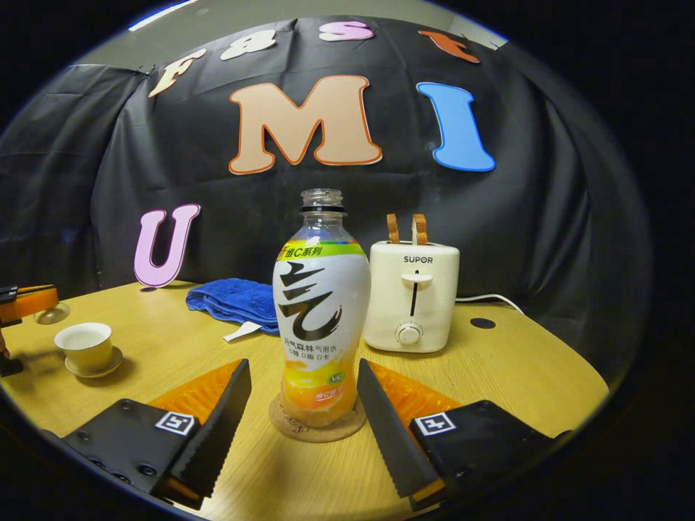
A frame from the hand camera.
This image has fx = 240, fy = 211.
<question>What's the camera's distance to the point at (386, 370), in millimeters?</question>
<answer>129 mm.</answer>
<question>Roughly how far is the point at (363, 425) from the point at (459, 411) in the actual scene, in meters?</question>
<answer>0.138 m.</answer>
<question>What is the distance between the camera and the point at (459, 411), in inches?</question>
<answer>2.8 in.</answer>
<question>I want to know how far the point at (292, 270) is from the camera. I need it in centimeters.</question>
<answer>12.2 cm.</answer>
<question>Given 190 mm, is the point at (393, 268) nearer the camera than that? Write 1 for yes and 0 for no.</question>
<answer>0</answer>
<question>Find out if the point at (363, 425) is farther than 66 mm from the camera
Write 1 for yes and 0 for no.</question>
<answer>1</answer>
